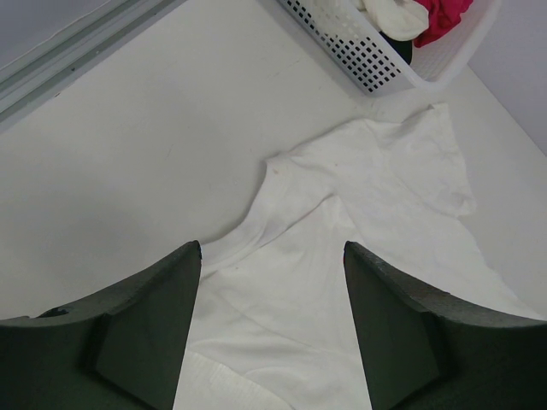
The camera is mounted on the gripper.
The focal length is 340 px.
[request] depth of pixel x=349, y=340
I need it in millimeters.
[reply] 393 millimeters
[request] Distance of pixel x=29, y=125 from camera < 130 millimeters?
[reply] no
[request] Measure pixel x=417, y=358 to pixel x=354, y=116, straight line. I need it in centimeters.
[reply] 42.7 centimeters
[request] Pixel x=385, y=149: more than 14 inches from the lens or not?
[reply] yes
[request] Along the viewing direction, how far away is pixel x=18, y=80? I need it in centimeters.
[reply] 33.3 centimeters
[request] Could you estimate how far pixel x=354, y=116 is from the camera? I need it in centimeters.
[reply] 46.2 centimeters
